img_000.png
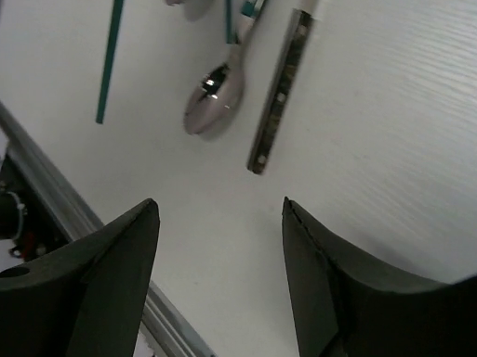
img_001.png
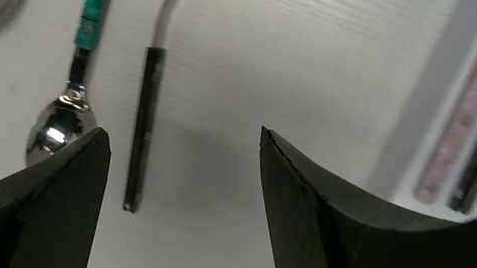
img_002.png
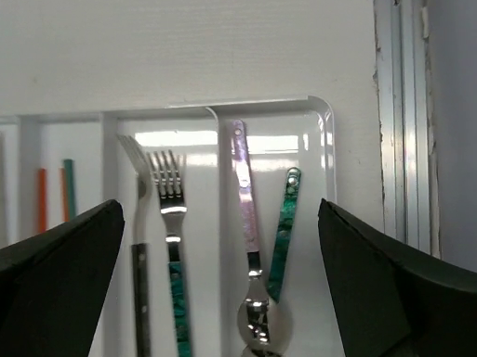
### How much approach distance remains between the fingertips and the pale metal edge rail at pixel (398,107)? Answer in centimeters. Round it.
18 cm

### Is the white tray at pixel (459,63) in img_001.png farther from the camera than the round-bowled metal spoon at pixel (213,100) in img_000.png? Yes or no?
no

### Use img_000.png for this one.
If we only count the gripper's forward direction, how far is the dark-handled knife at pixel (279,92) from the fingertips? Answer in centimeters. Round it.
12 cm

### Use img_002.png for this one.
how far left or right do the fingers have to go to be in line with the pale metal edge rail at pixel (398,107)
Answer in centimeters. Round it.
16 cm right

